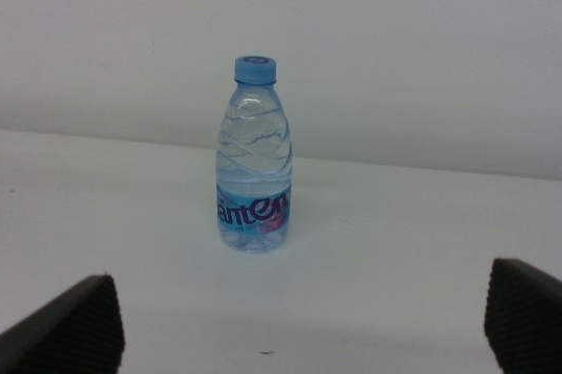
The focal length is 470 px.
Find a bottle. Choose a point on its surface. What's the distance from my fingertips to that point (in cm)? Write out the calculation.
Where the fingertips would meet: pixel (308, 316), depth ≈ 11.9 cm
Bottle: pixel (253, 157), depth ≈ 35.8 cm
Ahead = object depth − fingertip depth = 35.8 − 11.9 = 23.9 cm
Right of the fingertips ≈ -2.7 cm
Down from the fingertips ≈ -5.7 cm
Distance = √(ahead² + right² + down²) = √(23.9² + (-2.7)² + (-5.7)²) = 24.7 cm
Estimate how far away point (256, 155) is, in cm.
35.7
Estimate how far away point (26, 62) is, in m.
0.603
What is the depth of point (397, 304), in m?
0.367
